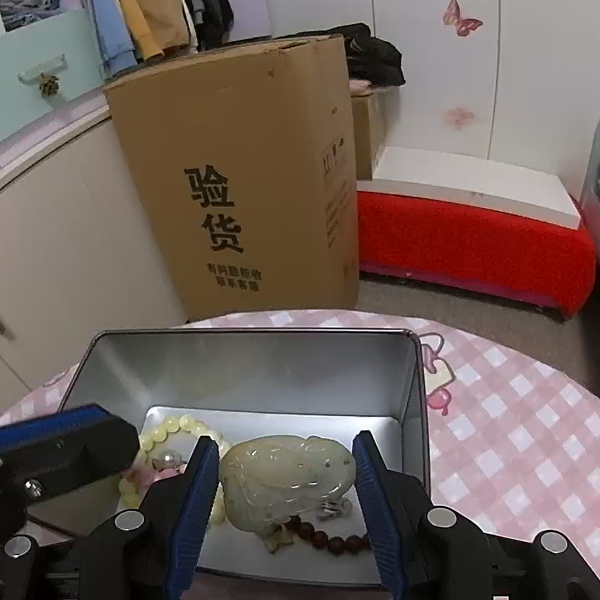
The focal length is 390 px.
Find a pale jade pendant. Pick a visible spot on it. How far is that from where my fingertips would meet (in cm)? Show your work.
Where the fingertips would meet: at (284, 461), depth ≈ 12.9 cm
Pale jade pendant: at (273, 478), depth ≈ 11.3 cm
Ahead = object depth − fingertip depth = 11.3 − 12.9 = -1.6 cm
Right of the fingertips ≈ -0.4 cm
Down from the fingertips ≈ 0.1 cm
Straight-line distance = √(ahead² + right² + down²) = √((-1.6)² + (-0.4)² + 0.1²) = 1.7 cm
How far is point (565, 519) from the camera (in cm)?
13.9
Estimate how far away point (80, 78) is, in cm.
64.9
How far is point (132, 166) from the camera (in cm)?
77.0
